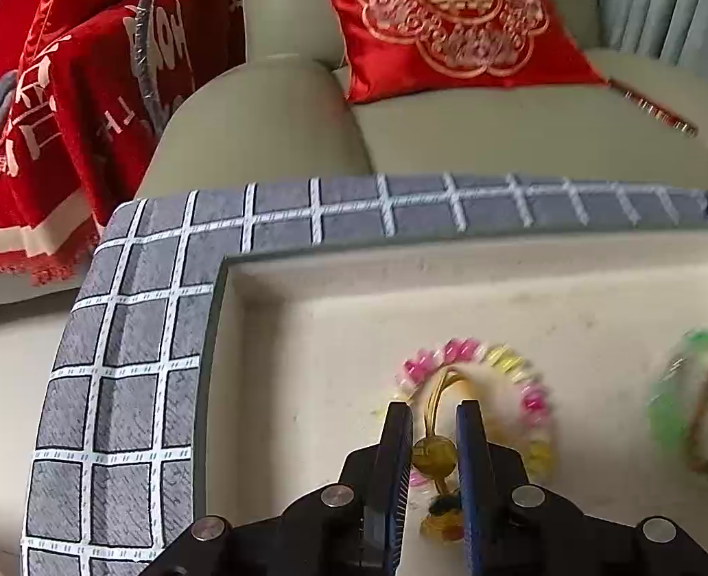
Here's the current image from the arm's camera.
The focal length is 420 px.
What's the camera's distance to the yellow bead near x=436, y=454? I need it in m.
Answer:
0.110 m
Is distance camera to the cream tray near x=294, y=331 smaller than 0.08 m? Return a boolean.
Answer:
false
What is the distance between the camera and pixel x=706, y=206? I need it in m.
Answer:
0.229 m
